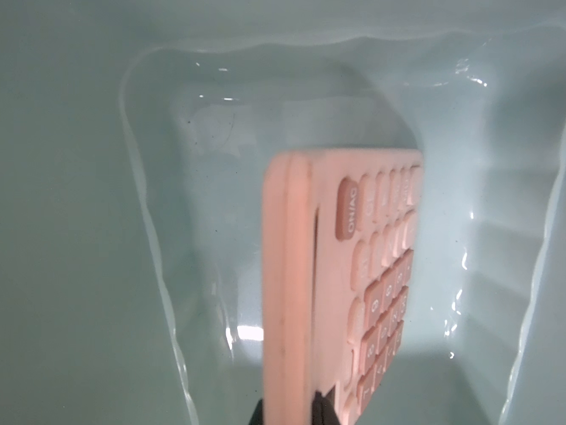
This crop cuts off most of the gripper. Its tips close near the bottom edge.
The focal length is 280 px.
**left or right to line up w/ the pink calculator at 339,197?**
The answer is right.

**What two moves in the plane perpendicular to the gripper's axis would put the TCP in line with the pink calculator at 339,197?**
Shift 1.1 centimetres right and 6.6 centimetres up.

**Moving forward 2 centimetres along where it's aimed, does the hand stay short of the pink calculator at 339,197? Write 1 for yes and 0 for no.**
0

